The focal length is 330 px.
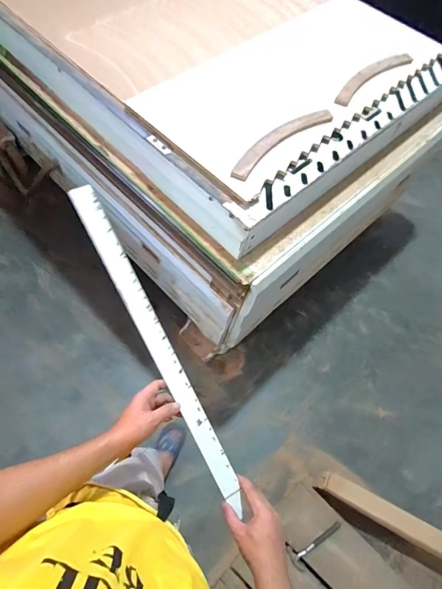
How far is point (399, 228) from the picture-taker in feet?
6.334

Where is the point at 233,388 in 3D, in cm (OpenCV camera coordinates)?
(5.8, 47.6, 161.8)

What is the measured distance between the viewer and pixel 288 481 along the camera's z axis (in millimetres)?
1400

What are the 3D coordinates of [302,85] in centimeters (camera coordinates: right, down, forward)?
(27.1, -70.4, 124.9)

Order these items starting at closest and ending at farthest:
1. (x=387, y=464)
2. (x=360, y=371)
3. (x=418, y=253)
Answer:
(x=387, y=464) → (x=360, y=371) → (x=418, y=253)

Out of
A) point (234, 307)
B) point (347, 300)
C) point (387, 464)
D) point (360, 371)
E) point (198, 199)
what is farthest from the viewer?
point (347, 300)

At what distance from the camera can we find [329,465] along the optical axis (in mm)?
1485

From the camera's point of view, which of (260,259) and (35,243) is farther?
(35,243)

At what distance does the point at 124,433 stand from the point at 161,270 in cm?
97.0

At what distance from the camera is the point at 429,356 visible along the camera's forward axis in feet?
5.679

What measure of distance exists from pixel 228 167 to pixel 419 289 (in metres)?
1.508

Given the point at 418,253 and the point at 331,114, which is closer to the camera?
the point at 331,114

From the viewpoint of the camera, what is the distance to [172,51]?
4.705ft

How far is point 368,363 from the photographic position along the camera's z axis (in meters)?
1.737

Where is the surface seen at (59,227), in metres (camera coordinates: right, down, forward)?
(-0.957, -0.387, 1.940)

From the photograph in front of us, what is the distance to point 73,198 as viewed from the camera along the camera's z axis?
654 mm

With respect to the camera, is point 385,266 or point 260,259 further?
point 385,266

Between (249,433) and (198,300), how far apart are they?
0.727 m

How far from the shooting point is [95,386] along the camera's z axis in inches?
61.35

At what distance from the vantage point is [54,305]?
5.835ft

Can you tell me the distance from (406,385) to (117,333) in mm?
1474

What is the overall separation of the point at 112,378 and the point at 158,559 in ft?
4.208

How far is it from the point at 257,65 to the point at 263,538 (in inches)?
54.80
